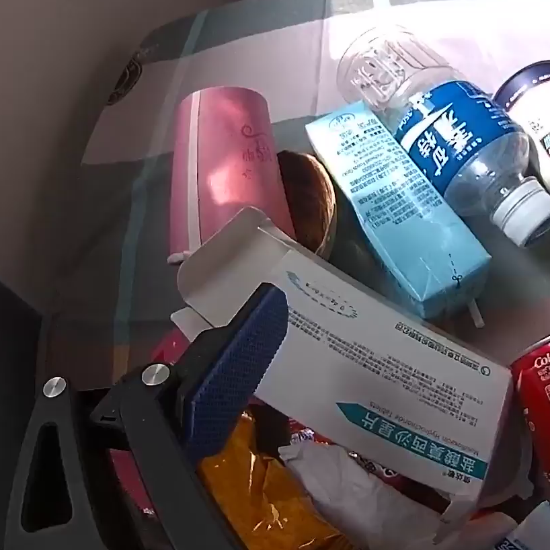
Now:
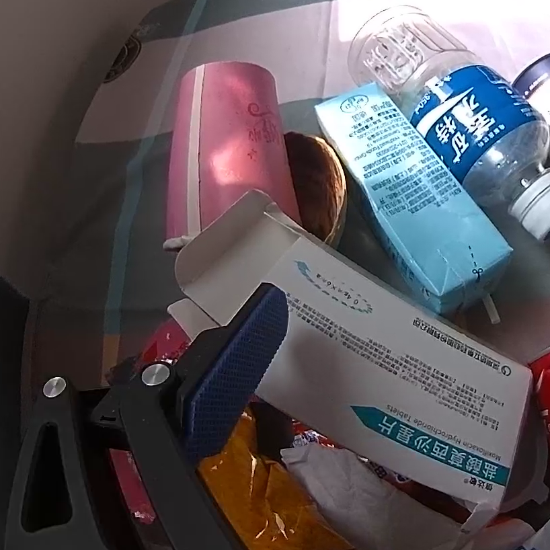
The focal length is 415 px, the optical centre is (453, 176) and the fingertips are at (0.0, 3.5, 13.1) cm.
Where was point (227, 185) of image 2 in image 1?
[224, 203]
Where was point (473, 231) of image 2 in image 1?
[453, 240]
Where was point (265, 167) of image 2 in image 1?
[259, 185]
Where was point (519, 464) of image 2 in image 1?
[498, 459]
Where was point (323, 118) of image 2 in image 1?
[313, 136]
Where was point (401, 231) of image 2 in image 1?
[386, 242]
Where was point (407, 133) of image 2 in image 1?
[391, 149]
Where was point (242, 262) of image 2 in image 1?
[239, 273]
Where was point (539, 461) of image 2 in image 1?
[523, 458]
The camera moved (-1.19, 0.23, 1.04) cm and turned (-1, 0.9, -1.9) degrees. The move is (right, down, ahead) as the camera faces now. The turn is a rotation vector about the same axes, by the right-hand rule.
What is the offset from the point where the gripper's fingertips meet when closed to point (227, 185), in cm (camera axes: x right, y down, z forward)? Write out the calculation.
Same point in image 1: (224, 203)
Lens distortion: too large to triangulate
Depth by eye: about 15.5 cm
Right of the camera: about -9.5 cm
Down from the camera: about 0.4 cm
From the fingertips = (right, down, depth) - fingertips = (-9.5, 0.4, 15.5) - (0.0, 3.5, 13.1) = (-9.5, -3.1, 2.4) cm
Between the fingers? no
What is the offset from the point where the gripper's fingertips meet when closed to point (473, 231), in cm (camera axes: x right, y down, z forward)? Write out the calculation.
Same point in image 1: (453, 240)
Lens distortion: small
With the camera's turn undone = (453, 240) rotated by (1, -0.9, 1.9) degrees = (444, 232)
Disparity in x = 444 - 473 = -29 px
Pixels from centre = 444 - 453 = -9 px
Depth = (focal length * move right - pixels from centre * move ahead) / disparity = (415 * (-1.19) - (-9) * 1.04) / (-29) = (-493.85 - (-9.36)) / (-29) = -484.49 / (-29) = 16.7 cm
Right of the camera = (x - centre x) * depth / focal length = (473 - 453) * 16.7 / 415 = 0.8 cm
Down from the camera = (y - centre y) * depth / focal length = (231 - 176) * 16.7 / 415 = 2.2 cm
From the fingertips = (right, down, depth) - fingertips = (0.8, 2.2, 16.7) - (0.0, 3.5, 13.1) = (0.8, -1.3, 3.6) cm
Between the fingers? no
